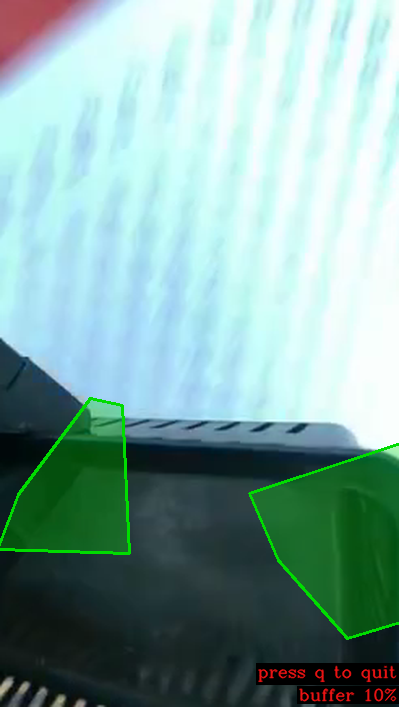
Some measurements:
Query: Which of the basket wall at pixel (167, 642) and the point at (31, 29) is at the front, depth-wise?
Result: the basket wall at pixel (167, 642)
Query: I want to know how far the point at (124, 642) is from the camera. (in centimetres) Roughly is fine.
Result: approx. 18cm
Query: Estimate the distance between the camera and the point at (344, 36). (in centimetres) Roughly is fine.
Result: approx. 19cm
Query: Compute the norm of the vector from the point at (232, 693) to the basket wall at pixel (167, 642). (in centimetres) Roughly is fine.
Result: approx. 3cm
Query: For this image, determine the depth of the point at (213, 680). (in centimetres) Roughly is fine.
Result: approx. 17cm
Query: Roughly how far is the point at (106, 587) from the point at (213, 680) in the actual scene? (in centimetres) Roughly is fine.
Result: approx. 5cm
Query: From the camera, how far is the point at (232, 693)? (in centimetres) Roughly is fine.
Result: approx. 17cm
